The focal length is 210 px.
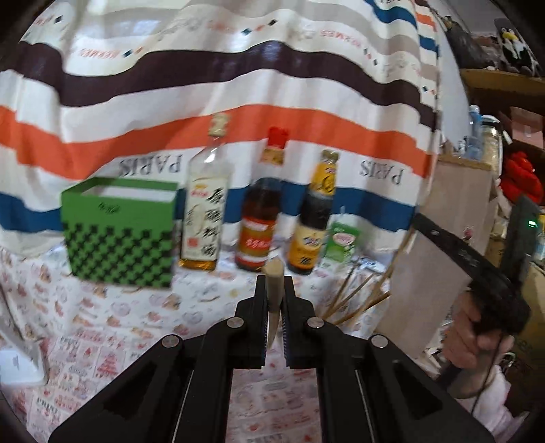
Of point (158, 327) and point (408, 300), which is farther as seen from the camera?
point (408, 300)

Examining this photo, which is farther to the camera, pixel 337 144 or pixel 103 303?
pixel 337 144

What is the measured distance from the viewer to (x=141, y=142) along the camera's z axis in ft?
0.91

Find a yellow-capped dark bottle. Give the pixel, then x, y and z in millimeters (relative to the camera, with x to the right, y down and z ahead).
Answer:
[313, 218], at (75, -16, 371)

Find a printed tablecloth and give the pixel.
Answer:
(102, 326)

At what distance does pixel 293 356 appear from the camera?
0.214ft

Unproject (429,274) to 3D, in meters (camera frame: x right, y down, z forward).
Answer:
(0.372, 0.110, 0.381)

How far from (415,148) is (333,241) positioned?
27.5 cm

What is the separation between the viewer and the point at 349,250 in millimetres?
425

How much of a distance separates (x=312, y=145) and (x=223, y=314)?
0.34 m

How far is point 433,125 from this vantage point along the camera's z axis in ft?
1.17

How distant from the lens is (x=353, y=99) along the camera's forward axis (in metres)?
0.33

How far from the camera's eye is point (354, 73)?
0.30m

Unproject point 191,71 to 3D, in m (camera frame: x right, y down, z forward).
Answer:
(-0.125, -0.246, 0.245)

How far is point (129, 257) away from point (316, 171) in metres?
0.33

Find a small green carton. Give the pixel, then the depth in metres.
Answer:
[342,241], 0.427 metres

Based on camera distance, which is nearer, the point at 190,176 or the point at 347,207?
the point at 190,176

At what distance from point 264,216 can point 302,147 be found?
0.463ft

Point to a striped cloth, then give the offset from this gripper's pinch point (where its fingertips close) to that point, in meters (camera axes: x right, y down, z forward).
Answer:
(238,85), offset (-0.056, -0.277, 0.163)

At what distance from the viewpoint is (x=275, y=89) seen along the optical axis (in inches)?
12.06

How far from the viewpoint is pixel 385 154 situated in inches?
14.48

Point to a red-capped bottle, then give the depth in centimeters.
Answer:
(260, 218), 34.3 centimeters

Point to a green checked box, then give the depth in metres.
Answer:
(119,235), 0.216 metres
